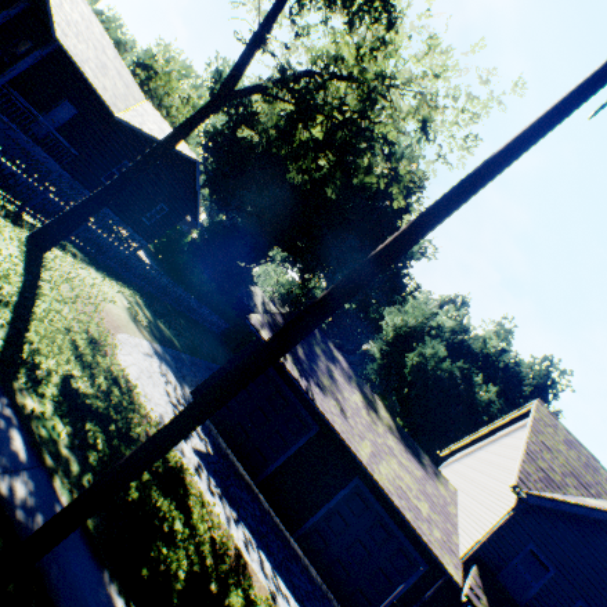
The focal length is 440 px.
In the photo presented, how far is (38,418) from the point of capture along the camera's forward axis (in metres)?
7.44

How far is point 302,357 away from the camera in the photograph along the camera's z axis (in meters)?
17.5

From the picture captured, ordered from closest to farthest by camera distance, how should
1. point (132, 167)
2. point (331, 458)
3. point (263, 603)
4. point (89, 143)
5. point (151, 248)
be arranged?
1. point (263, 603)
2. point (132, 167)
3. point (331, 458)
4. point (89, 143)
5. point (151, 248)

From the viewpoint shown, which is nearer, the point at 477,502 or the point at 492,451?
the point at 477,502

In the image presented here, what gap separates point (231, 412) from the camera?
16.8m

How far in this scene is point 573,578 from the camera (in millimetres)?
15011

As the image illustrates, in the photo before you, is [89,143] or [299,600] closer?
[299,600]

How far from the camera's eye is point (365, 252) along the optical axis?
153 feet

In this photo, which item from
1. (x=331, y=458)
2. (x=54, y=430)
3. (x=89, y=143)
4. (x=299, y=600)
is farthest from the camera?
(x=89, y=143)

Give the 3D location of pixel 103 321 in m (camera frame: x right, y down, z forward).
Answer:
(-6.20, 0.51, 13.65)

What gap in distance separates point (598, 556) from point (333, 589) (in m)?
8.56

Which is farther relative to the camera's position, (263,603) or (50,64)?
(50,64)

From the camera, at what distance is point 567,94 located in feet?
14.4

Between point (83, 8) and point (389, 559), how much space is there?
2493 cm

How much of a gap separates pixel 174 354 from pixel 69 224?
25.8ft

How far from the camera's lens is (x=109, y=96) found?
59.9 feet

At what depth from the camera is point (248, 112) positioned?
122 feet

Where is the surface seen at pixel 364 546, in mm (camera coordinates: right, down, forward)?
(2024, 8083, 15606)

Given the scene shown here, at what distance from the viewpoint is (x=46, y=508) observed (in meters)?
6.10

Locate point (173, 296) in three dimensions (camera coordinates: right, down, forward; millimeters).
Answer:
(-7792, -498, 26384)

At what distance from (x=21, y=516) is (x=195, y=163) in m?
22.3

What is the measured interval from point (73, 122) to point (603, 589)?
2721 cm

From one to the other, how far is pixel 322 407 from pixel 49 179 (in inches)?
622
